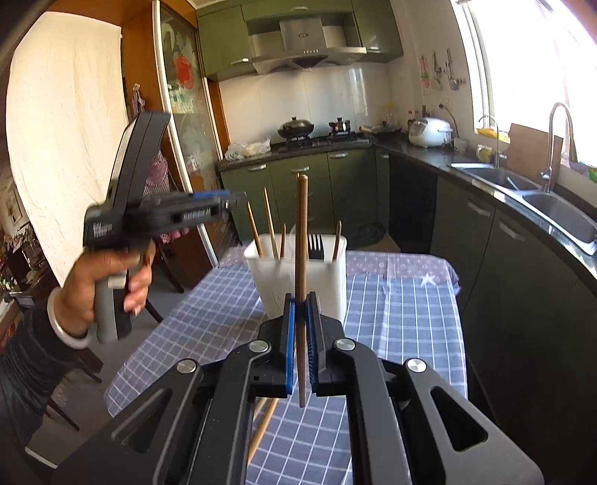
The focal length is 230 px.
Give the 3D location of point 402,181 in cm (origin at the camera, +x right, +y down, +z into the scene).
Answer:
(66.6, -40.7, 130.0)

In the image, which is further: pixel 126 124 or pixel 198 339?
pixel 126 124

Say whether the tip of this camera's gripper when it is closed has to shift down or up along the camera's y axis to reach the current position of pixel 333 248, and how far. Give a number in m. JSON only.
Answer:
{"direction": "up", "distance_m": 0.033}

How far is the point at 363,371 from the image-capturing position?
0.202 ft

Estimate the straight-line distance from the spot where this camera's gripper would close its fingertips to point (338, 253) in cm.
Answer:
17.4

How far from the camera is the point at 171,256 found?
1.61m

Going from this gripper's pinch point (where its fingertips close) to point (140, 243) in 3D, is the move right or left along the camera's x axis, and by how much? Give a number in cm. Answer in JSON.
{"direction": "left", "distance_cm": 12.1}

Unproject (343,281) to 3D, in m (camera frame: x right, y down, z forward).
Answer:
(0.065, 0.049, 0.315)

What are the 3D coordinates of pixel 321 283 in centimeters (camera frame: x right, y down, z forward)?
(3.3, 4.9, 30.2)

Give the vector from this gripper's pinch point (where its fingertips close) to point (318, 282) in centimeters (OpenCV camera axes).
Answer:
(2.7, 1.2, 17.4)

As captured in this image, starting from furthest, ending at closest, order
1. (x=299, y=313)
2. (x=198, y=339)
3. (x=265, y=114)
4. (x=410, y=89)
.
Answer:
1. (x=265, y=114)
2. (x=410, y=89)
3. (x=198, y=339)
4. (x=299, y=313)

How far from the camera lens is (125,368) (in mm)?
324

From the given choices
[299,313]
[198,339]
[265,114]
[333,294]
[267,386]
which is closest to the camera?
[267,386]

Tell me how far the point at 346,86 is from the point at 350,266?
2099 millimetres

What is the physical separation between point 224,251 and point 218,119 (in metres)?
1.22

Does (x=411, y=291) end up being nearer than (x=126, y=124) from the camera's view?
Yes

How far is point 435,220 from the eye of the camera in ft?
3.29

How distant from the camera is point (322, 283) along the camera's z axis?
11.88 inches

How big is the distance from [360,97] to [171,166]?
1.85 m

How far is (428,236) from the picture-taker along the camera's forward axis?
1.11 meters

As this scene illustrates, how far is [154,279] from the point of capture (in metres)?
1.87

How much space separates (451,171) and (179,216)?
1.02 metres

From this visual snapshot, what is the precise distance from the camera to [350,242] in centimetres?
189.5

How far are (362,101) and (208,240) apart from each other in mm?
1921

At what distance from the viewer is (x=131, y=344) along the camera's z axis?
120.3cm

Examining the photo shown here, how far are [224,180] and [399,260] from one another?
159.1 cm

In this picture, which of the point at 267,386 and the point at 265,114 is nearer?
the point at 267,386
